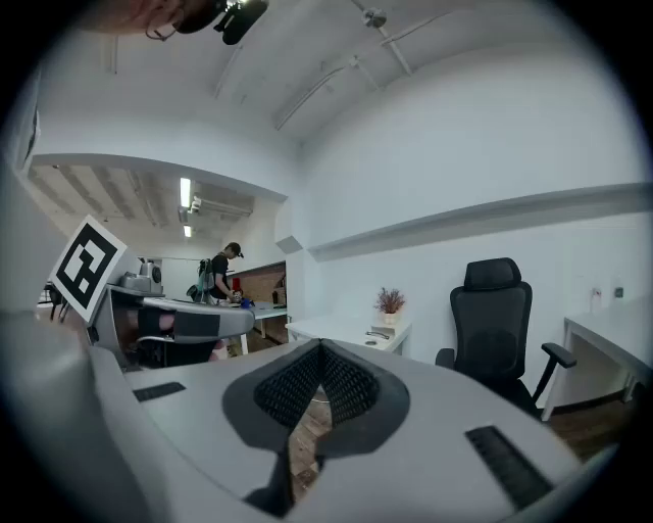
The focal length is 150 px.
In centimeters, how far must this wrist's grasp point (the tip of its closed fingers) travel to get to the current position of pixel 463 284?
115.5

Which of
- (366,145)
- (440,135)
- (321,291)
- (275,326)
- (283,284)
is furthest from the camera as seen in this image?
(275,326)

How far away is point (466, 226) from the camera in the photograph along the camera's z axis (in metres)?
0.81

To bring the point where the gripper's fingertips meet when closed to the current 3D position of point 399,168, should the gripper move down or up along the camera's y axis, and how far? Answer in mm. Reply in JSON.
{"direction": "up", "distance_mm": 767}

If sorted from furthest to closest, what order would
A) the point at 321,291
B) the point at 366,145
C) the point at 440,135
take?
the point at 321,291
the point at 366,145
the point at 440,135

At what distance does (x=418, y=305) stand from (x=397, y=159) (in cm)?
112.4

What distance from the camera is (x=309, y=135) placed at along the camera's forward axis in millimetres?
1834

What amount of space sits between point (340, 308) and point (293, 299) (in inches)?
23.37

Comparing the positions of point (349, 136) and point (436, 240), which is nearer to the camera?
point (436, 240)

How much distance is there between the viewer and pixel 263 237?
2.67 m

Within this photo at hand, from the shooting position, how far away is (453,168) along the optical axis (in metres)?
0.73

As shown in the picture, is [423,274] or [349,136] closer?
[423,274]

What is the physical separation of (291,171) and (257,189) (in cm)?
53.1

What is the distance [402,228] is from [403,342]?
89.5 centimetres

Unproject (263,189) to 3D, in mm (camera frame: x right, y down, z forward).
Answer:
(-705, -822, 1580)

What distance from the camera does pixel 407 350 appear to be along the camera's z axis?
1.02 meters

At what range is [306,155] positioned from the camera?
185.1 cm

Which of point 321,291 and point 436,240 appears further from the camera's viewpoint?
point 321,291

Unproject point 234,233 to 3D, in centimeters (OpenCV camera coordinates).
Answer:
(-281.0, -87.9, 426.9)

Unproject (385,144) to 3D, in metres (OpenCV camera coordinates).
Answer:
(0.501, -0.998, 1.075)

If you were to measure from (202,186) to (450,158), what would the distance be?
4.03 meters

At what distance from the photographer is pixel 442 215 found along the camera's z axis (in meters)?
0.84

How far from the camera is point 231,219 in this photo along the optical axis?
4.10 metres

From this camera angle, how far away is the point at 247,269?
319.8cm

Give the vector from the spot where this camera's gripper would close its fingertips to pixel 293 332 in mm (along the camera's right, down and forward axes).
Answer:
(-245, 489, 1007)

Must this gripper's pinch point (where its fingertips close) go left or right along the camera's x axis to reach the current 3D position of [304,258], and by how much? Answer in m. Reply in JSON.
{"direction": "left", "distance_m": 0.230}

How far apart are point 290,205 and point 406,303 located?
154.4 centimetres
